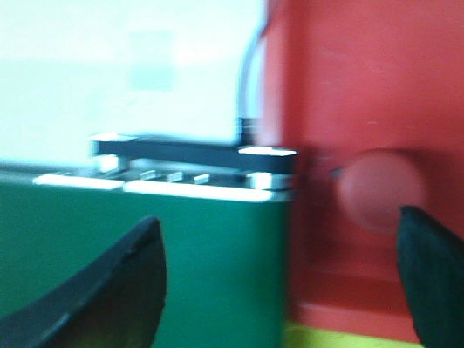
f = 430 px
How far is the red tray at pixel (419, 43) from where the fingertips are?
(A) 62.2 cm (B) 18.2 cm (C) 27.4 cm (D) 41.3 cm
(B)

